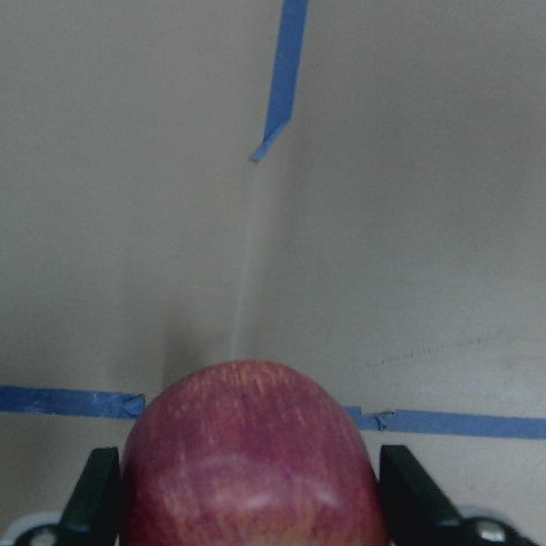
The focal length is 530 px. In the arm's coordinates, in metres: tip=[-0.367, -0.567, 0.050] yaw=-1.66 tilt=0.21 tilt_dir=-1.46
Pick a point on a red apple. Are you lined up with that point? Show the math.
Red apple: at (245, 458)
Going straight down, the gripper lands at: (248, 467)
Offset right in the image ≈ -0.004 m
Offset up in the image ≈ 0.007 m
Image right, in the arm's axes = (cos(yaw), sin(yaw)) = (cos(-1.66), sin(-1.66)) = (-0.089, -0.996)
Image up, in the arm's axes = (-sin(yaw), cos(yaw)) = (0.996, -0.089)
Move = offset right × image right + offset up × image up = -0.004 × (-0.089, -0.996) + 0.007 × (0.996, -0.089) = (0.007, 0.003) m
Target = tip + move = (-0.367, -0.567) + (0.007, 0.003) = (-0.360, -0.564) m
Length of the move = √(0.007² + 0.003²) = 0.008 m
Lined up (within 0.02 m)? 0.008 < 0.02, so yes
